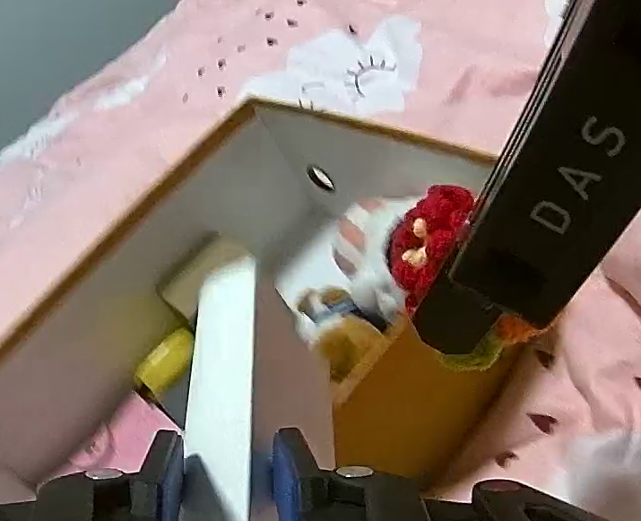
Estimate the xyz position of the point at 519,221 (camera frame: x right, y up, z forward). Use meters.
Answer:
(0.043, 0.009, 0.139)

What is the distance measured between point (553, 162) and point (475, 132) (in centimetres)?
31.4

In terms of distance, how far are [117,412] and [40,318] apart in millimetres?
88

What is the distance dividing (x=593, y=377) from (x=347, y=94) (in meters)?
0.37

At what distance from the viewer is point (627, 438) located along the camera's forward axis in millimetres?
260

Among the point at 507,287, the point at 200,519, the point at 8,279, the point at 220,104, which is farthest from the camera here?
the point at 220,104

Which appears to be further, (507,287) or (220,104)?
(220,104)

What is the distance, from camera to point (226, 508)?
0.420 ft

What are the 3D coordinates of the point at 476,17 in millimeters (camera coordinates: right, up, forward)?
(142, 213, 553)

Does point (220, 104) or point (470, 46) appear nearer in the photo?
point (470, 46)

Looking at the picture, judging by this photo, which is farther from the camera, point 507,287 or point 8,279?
point 8,279

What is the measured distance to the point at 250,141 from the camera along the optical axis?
0.43 meters

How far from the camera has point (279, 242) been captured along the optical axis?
473 mm

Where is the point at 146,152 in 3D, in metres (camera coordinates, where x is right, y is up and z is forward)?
(-0.156, 0.098, 0.584)

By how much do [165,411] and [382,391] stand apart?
20.4 centimetres

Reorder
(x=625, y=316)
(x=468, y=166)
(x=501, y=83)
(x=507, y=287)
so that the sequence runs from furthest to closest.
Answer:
(x=501, y=83) → (x=468, y=166) → (x=625, y=316) → (x=507, y=287)

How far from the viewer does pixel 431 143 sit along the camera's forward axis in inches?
13.94

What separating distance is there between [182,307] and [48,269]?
16.8cm

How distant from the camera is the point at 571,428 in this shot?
28.8 cm

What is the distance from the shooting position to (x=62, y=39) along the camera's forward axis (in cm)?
171.4

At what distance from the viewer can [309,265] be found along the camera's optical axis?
1.504 feet

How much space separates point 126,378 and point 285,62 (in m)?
0.36

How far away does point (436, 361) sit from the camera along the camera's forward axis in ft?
0.86
